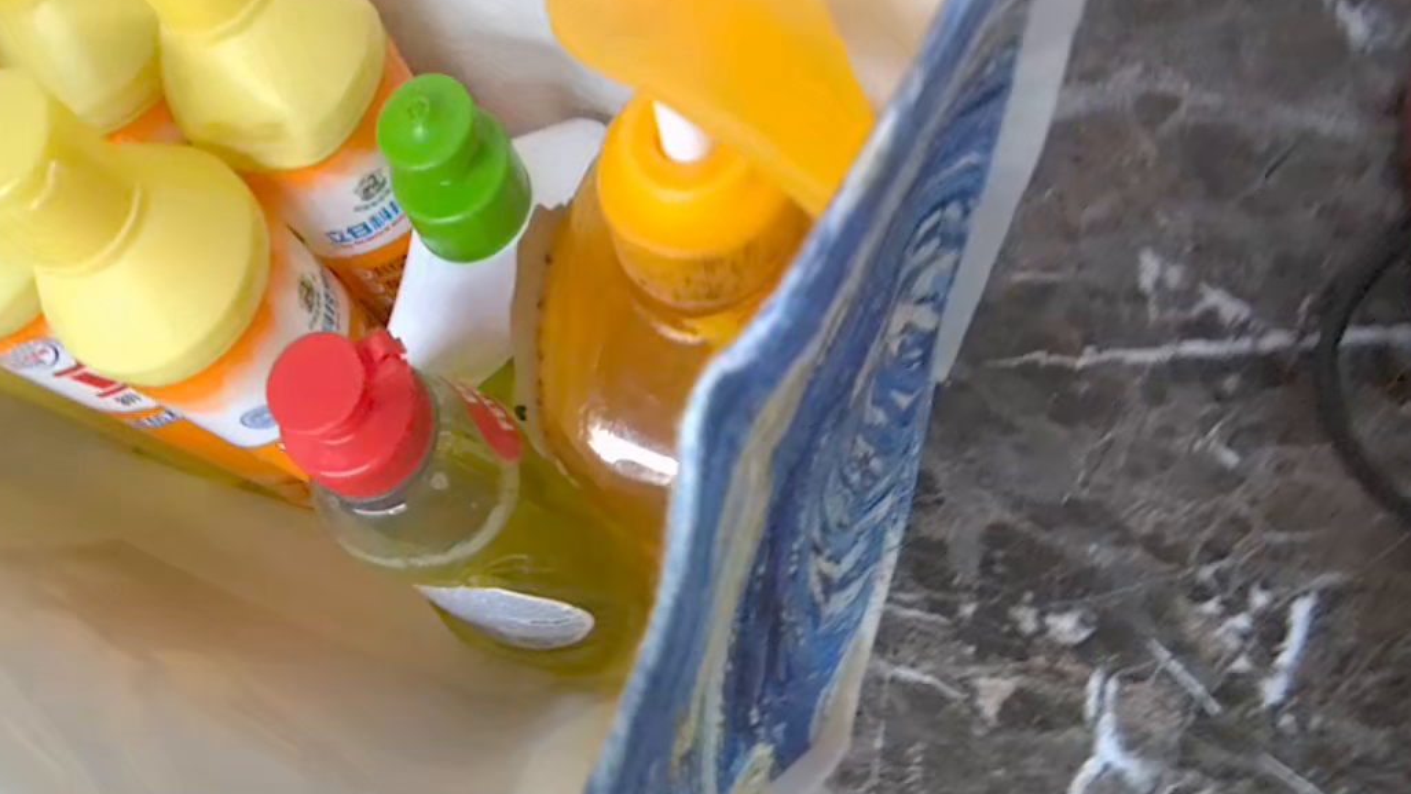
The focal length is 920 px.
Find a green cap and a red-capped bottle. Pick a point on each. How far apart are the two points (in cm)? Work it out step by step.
Green cap: at (462, 183), depth ≈ 20.1 cm
Red-capped bottle: at (435, 493), depth ≈ 19.7 cm
Gap across the image ≈ 6.3 cm
Depth gap = 20.1 - 19.7 = 0.4 cm
Distance = √(gap across the image² + depth gap²) = √(6.3² + 0.4²) = 6.3 cm
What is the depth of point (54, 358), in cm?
24.1
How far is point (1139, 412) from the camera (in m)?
0.349
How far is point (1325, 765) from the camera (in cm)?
31.2
